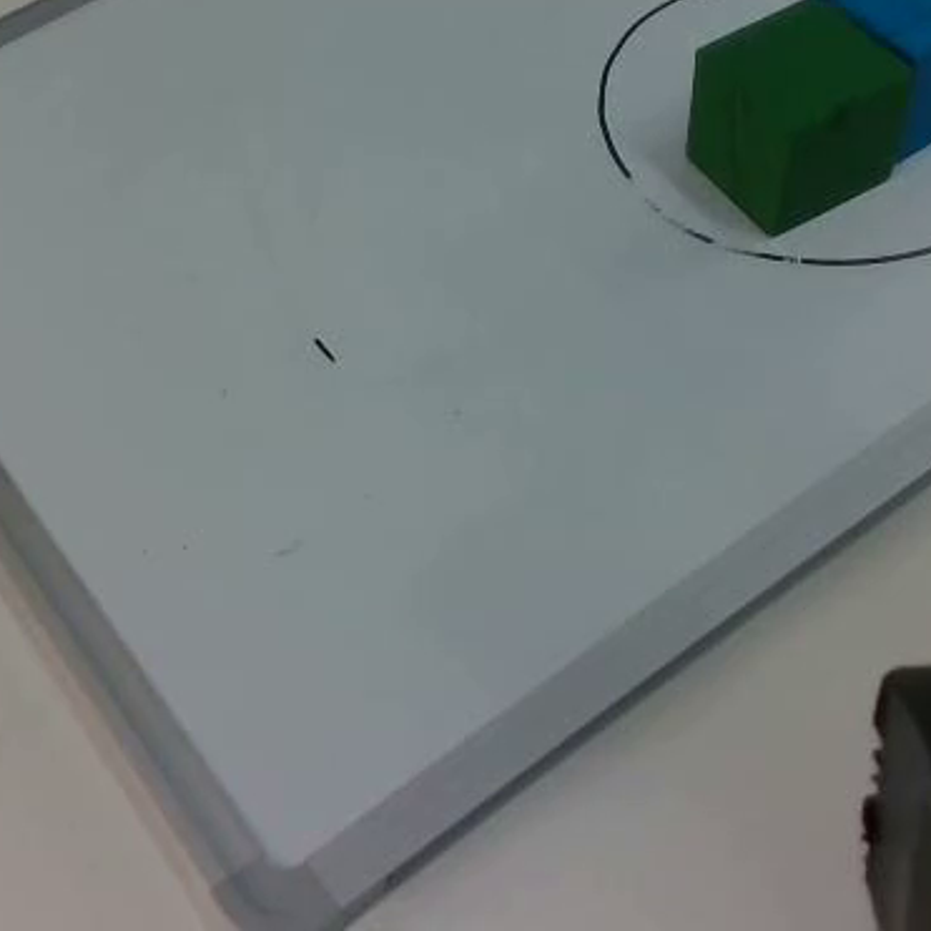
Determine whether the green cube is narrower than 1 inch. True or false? false
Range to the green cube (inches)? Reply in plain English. Around 18.9 inches.
